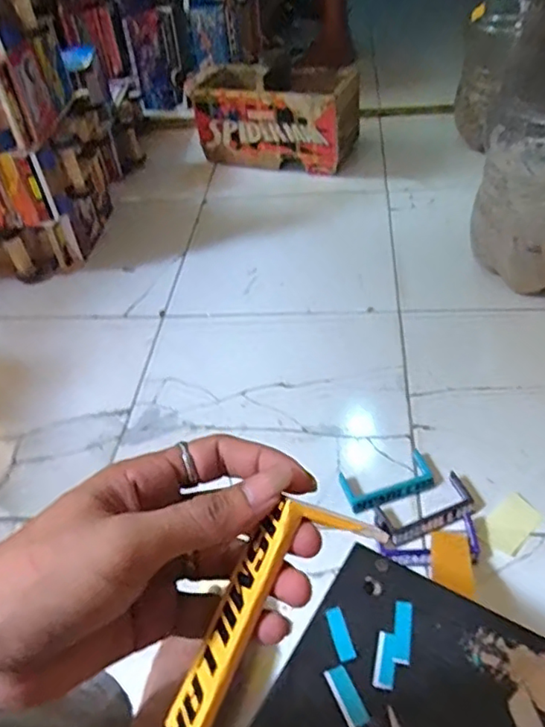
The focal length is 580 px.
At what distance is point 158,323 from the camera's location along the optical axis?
97.8cm

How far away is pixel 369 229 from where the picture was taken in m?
1.099

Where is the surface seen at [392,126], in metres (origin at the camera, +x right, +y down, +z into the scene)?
(0.280, -0.552, 1.355)

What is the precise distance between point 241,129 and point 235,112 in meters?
0.036

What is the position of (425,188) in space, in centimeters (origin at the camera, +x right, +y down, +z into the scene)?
(30.6, -35.0, 116.3)

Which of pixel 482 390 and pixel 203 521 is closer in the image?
pixel 203 521

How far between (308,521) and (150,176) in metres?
1.224

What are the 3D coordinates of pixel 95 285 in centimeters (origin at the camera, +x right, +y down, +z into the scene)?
(-31.9, -14.1, 105.2)

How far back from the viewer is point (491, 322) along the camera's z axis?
883 millimetres

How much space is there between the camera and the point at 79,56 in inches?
45.54

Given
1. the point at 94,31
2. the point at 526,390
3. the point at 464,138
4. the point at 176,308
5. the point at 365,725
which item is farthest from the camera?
the point at 94,31

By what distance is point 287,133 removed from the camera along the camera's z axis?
1220mm

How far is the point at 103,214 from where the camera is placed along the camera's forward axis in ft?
3.858

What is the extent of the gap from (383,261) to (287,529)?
2.781ft

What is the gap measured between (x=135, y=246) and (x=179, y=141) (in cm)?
38.8

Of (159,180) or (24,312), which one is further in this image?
(159,180)

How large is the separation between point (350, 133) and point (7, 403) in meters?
0.865

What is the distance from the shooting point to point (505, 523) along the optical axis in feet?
2.142

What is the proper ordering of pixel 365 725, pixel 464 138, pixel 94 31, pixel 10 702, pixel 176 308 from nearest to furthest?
pixel 10 702 → pixel 365 725 → pixel 176 308 → pixel 464 138 → pixel 94 31

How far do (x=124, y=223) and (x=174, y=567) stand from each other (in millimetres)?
1051

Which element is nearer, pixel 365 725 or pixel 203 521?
pixel 203 521

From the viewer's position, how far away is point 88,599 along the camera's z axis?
20.5 centimetres

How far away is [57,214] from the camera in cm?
99.2
